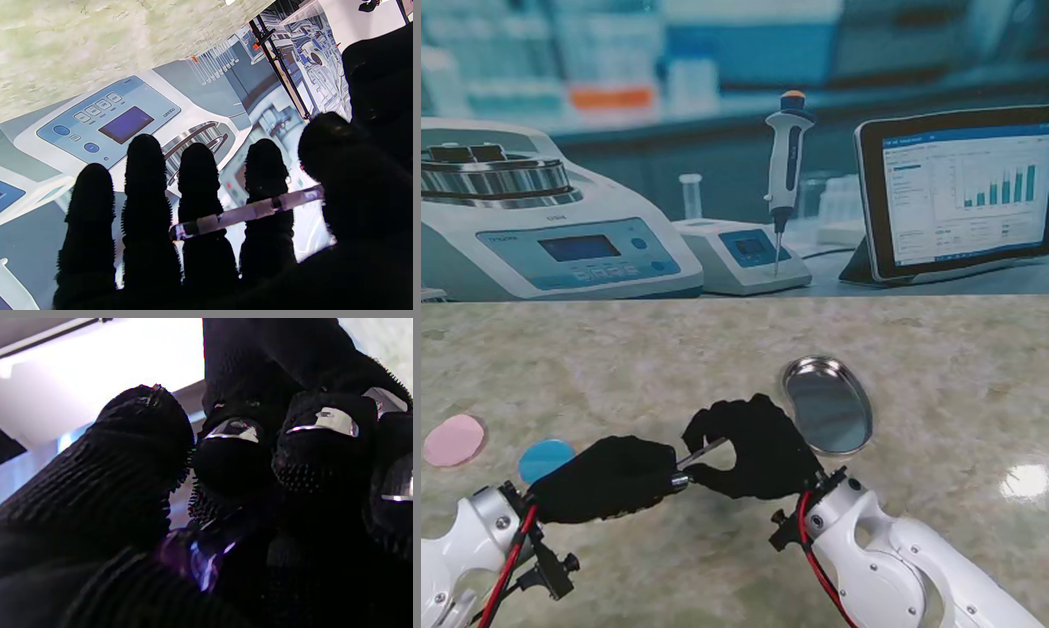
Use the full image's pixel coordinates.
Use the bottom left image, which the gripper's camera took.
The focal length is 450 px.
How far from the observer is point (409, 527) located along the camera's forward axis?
71mm

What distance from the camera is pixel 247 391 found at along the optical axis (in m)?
0.187

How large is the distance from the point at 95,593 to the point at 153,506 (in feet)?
0.095

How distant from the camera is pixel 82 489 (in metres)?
0.082

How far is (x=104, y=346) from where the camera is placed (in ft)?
8.189

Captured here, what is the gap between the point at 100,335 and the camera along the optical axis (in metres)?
2.445

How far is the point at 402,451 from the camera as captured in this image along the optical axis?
7.8cm

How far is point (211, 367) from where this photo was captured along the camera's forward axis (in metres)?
0.202

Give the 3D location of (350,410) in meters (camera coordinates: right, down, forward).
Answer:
(0.030, -0.013, 0.090)

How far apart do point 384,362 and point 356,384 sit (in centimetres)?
68.3

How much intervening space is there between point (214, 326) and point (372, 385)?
82mm

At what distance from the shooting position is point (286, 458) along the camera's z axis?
90mm

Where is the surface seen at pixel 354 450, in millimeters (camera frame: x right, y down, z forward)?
(29, -4, 85)

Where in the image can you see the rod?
(199, 561)
